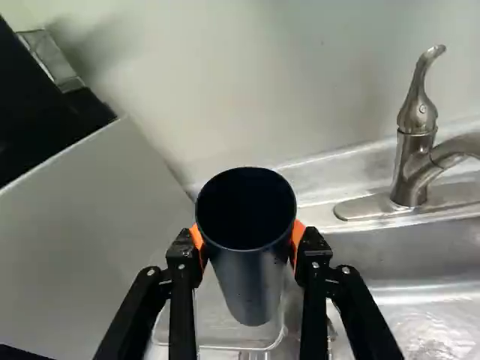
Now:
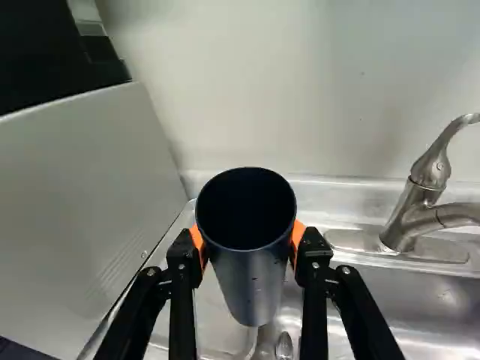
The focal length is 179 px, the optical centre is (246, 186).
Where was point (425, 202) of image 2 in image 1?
[421, 150]
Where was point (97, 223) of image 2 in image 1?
[119, 249]
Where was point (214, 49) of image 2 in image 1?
[180, 66]
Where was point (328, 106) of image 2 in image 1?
[300, 85]
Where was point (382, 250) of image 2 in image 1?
[395, 209]
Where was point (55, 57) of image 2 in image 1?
[46, 118]
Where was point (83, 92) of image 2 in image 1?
[78, 140]
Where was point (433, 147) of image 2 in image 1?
[411, 93]
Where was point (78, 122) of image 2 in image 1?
[80, 167]
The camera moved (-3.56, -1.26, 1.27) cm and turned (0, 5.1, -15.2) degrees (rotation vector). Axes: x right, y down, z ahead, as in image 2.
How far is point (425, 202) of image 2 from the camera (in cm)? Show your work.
Same point in image 1: (421, 150)
Lens distortion: small
Without the rotation = (421, 150) rotated by (0, -5.1, 15.2) degrees = (395, 194)
Disparity in x = 395 - 425 = -30 px
Pixels from centre = 395 - 246 = 149 px
Depth = (focal length * move right - pixels from centre * move ahead) / disparity = (179 * (-3.56) - 149 * 1.27) / (-30) = (-637.24 - 189.23) / (-30) = -826.47 / (-30) = 27.5 cm
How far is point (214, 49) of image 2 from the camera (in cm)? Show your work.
Same point in image 1: (180, 66)
Lens distortion: small
Without the rotation = (180, 66) rotated by (0, -5.1, 15.2) degrees = (197, 47)
Disparity in x = 197 - 214 = -17 px
Pixels from centre = 197 - 246 = -49 px
Depth = (focal length * move right - pixels from centre * move ahead) / disparity = (179 * (-3.56) - (-49) * 1.27) / (-17) = (-637.24 - (-62.23)) / (-17) = -575.01 / (-17) = 33.8 cm
